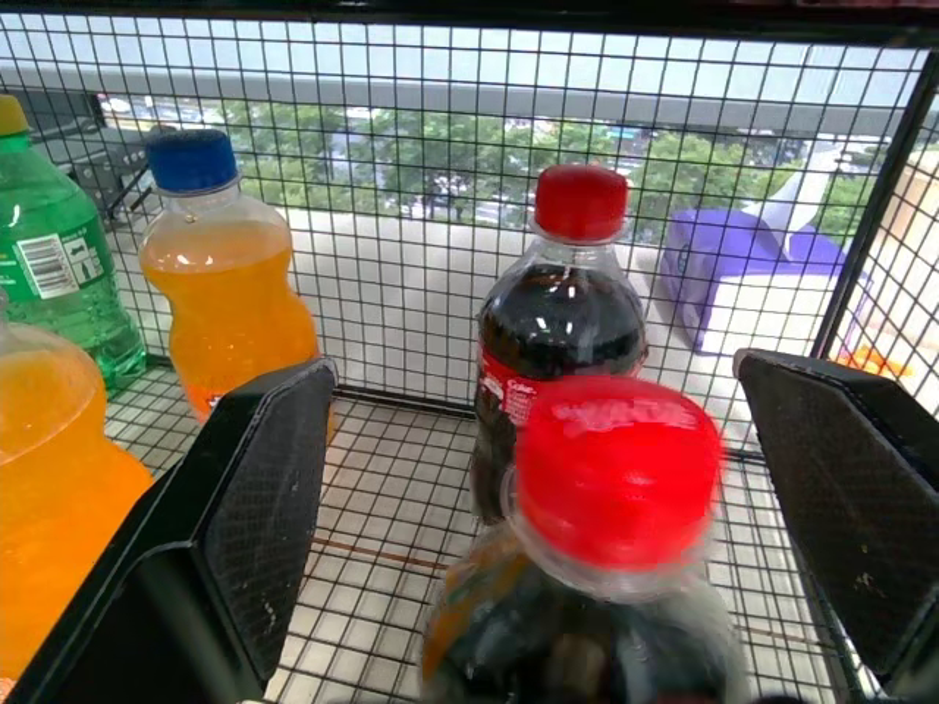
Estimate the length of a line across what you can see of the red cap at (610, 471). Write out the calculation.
True span: about 2.4 cm
Edges: (516, 448), (713, 497)
Apparent span = sqrt((713 - 516)^2 + (497 - 448)^2) = 203 px
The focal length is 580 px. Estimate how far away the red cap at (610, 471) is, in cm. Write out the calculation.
Depth = focal length * true span / apparent span = 580 * 2.4 / 203 = 6.9 cm
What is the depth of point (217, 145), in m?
0.210
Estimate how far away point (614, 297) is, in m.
0.199
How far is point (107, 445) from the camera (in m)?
0.167
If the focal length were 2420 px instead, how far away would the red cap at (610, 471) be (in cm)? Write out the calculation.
Depth = focal length * true span / apparent span = 2420 * 2.4 / 203 = 28.6 cm
